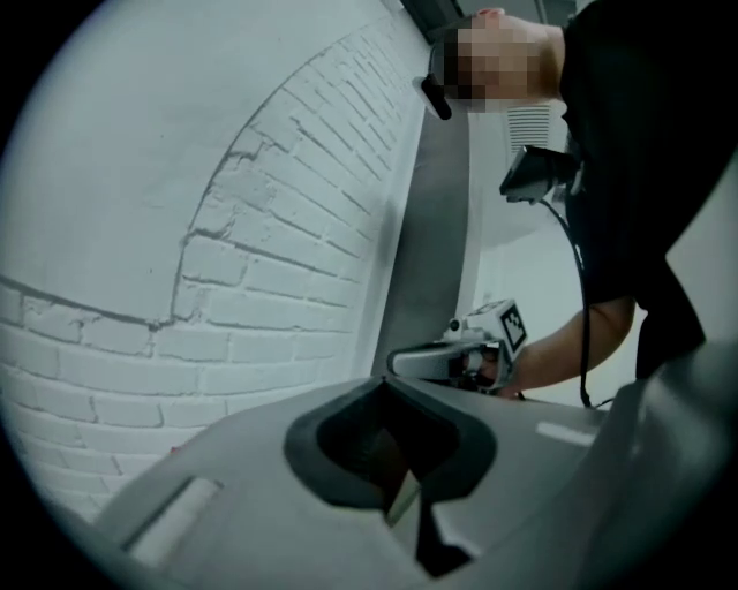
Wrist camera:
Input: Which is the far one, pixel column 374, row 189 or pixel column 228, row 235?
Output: pixel column 374, row 189
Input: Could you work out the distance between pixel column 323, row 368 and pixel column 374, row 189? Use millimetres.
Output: 484 millimeters
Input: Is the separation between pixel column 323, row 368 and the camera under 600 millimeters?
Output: yes
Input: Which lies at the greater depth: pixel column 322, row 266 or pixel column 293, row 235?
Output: pixel column 322, row 266
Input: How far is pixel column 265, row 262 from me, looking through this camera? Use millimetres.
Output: 260 millimeters
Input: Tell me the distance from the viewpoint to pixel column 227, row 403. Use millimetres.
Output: 224 millimeters
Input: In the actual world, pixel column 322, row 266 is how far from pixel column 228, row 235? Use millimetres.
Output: 182 millimeters
